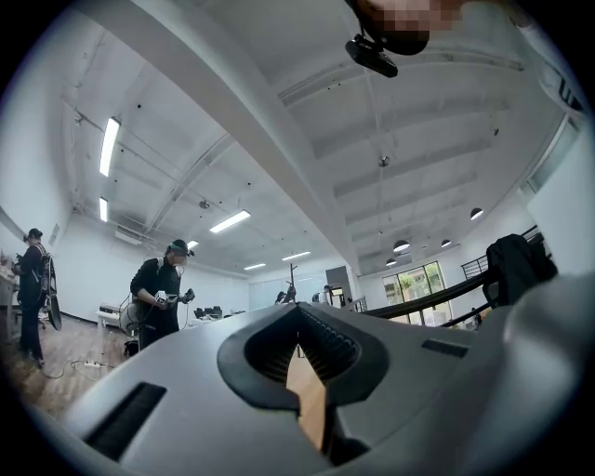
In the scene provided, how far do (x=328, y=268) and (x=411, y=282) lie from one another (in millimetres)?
5042

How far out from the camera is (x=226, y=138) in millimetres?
1855

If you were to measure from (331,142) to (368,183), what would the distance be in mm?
1663

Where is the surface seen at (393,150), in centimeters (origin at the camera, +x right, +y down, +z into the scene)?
(211.0, -191.0, 244.3)

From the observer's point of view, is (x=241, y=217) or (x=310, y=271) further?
(x=310, y=271)

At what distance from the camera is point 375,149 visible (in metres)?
2.48

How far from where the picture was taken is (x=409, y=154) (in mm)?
2541

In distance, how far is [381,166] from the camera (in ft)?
6.34

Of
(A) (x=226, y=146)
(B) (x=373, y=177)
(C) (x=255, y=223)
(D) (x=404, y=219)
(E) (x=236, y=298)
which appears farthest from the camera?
(E) (x=236, y=298)

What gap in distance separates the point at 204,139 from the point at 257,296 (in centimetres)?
704.8

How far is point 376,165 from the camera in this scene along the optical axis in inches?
113.07

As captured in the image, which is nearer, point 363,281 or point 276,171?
point 276,171

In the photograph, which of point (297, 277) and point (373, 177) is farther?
point (297, 277)

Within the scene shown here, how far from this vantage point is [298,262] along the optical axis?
21.557 feet

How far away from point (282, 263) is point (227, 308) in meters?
3.68

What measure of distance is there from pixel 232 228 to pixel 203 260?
8.808 feet

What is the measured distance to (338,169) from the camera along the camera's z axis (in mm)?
2987

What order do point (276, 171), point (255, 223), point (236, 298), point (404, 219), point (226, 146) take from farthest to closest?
point (236, 298) → point (404, 219) → point (255, 223) → point (226, 146) → point (276, 171)

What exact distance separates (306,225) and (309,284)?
2737 mm

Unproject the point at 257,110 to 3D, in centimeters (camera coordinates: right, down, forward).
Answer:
(-28.3, -90.2, 77.6)

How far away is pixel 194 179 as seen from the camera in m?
2.32

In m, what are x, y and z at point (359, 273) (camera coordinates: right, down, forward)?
(3.350, 2.028, 7.151)

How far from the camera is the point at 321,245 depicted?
636.0 cm
